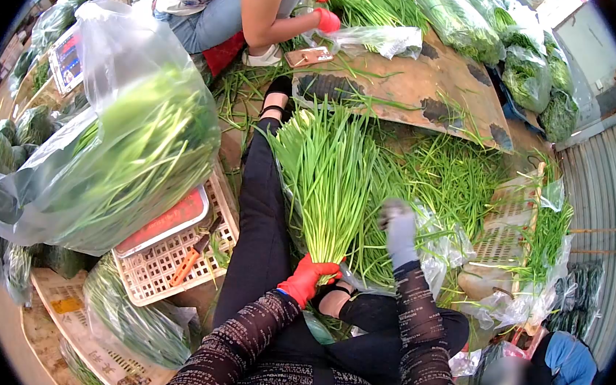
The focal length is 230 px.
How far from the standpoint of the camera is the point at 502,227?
0.64 metres

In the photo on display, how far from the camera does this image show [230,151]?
27.83 inches

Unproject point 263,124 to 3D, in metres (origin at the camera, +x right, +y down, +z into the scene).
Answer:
(-0.132, -0.200, 0.631)

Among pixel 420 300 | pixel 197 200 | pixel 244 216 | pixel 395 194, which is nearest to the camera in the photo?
pixel 420 300

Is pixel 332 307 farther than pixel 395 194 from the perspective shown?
No

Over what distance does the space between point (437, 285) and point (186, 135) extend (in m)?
0.74

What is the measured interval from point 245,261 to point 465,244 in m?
0.76

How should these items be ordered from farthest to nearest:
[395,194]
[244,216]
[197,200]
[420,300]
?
[395,194] > [244,216] > [197,200] > [420,300]

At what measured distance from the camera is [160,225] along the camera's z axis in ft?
1.31

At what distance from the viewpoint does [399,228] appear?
0.40 meters

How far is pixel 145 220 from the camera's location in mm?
366

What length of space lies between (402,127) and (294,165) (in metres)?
0.52

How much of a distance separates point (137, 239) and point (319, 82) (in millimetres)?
717

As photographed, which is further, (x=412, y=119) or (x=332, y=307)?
(x=412, y=119)

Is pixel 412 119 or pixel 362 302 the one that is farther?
pixel 412 119

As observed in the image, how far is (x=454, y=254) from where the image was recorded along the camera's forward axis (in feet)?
2.31

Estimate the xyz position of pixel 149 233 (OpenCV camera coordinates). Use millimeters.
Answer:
(-345, 86, 392)

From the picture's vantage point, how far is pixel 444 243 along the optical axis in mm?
631

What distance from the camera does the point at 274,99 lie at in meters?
0.66

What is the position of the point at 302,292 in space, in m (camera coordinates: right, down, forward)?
(-0.012, 0.197, 0.412)

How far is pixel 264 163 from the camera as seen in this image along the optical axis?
570mm

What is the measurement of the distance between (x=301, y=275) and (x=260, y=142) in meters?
0.36

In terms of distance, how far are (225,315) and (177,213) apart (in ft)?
0.77
